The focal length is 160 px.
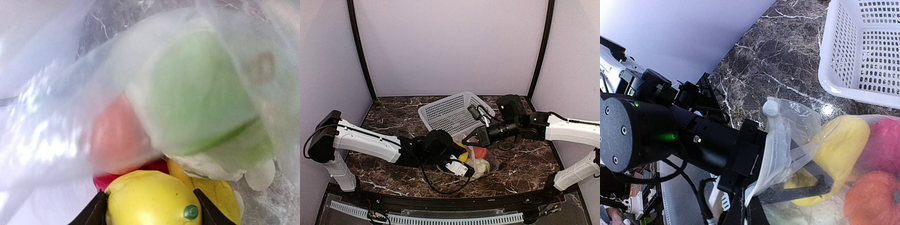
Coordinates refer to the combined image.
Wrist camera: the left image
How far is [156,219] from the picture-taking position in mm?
59

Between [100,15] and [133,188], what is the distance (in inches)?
15.20

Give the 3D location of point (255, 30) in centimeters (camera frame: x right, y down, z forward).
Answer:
(9.6, -7.2, 10.5)

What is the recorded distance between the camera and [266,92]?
4.35 inches

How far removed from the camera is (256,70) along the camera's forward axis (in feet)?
0.38

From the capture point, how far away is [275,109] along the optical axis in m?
0.11

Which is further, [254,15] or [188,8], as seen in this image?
[188,8]

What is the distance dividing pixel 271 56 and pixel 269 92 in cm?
3.1

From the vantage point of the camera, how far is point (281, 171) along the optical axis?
0.10 meters

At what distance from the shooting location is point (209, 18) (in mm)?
138

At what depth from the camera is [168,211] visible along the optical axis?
0.201 ft

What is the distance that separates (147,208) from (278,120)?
0.412 ft

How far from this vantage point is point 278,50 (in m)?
0.09

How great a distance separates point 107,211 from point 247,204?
15.2cm

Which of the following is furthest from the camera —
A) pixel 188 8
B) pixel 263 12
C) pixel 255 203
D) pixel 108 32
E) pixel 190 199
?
pixel 108 32

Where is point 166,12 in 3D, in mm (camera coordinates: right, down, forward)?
(27, -131, 179)

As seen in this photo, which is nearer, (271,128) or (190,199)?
(190,199)

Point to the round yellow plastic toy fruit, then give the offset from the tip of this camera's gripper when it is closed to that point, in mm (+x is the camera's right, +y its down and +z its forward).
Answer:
(150, 203), offset (0, -13, -27)
